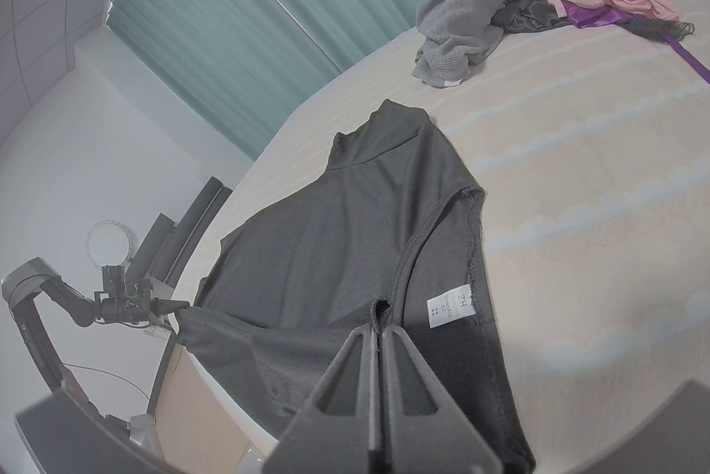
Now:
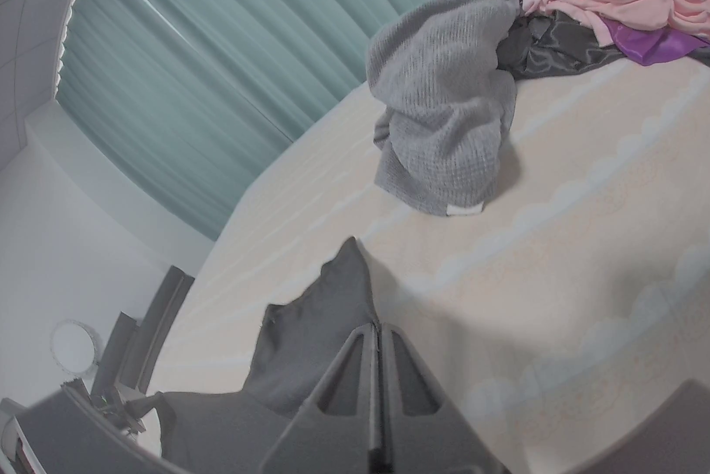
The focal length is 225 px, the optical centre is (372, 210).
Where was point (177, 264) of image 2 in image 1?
[217, 176]
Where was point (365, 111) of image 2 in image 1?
[412, 46]
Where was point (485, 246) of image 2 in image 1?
[456, 93]
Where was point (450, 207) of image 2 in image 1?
[446, 82]
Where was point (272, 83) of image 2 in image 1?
[330, 19]
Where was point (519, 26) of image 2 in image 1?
[514, 1]
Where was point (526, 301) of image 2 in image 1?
[465, 104]
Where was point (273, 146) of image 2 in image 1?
[322, 76]
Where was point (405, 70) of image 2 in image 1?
[434, 19]
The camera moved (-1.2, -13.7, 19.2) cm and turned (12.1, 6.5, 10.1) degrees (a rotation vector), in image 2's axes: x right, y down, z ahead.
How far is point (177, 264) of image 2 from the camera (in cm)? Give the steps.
Match in image 1: (217, 176)
Lens distortion: too large to triangulate
Depth by eye ≈ 172.2 cm
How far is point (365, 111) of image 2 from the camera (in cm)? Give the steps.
Match in image 1: (412, 46)
Lens distortion: too large to triangulate
Depth by eye ≈ 49.4 cm
